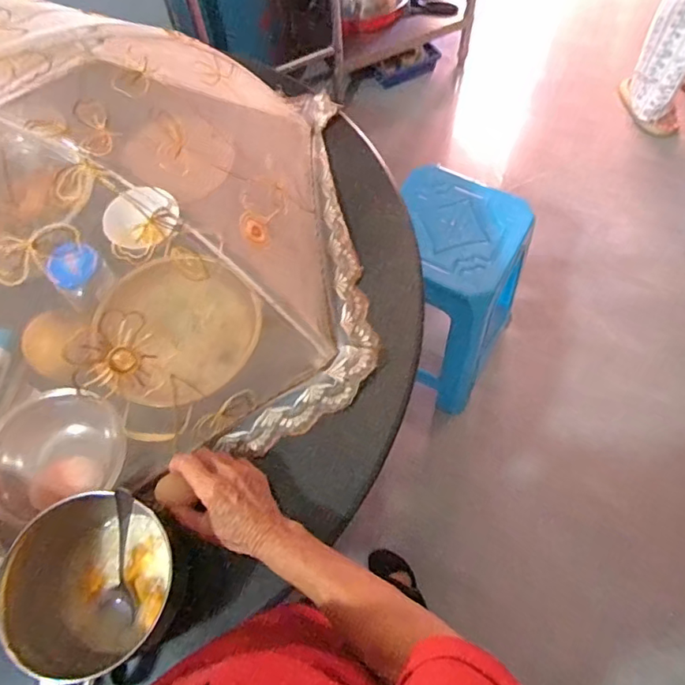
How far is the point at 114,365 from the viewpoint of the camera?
1.648ft

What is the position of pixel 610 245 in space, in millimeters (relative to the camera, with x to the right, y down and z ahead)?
(819, -295, 1648)

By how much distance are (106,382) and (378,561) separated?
0.89m

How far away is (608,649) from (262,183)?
1.17m

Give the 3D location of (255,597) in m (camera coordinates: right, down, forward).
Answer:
(-0.086, 0.253, 0.534)

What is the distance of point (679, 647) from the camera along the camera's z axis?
3.691 feet

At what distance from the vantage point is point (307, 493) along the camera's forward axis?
57.7 centimetres

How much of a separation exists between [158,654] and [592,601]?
101.0cm

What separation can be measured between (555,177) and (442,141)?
1.342 ft

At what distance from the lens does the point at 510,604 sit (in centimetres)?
121.0

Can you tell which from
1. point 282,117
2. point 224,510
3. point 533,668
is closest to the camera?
point 224,510

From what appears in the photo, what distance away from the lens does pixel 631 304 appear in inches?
61.39

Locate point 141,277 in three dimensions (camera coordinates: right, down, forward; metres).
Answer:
(-0.244, -0.079, 0.655)

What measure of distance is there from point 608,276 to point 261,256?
136.8 cm

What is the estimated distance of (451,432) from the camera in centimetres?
139.9

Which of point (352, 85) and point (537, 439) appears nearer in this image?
point (537, 439)

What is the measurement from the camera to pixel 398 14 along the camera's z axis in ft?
5.98

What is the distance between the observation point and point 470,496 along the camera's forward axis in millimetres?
1340

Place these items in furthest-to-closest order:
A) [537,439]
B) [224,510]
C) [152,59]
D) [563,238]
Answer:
[563,238], [537,439], [152,59], [224,510]

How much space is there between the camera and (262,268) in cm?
57.3

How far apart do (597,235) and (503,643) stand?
119.7cm

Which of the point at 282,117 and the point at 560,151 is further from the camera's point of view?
the point at 560,151

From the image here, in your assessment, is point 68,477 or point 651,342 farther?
point 651,342
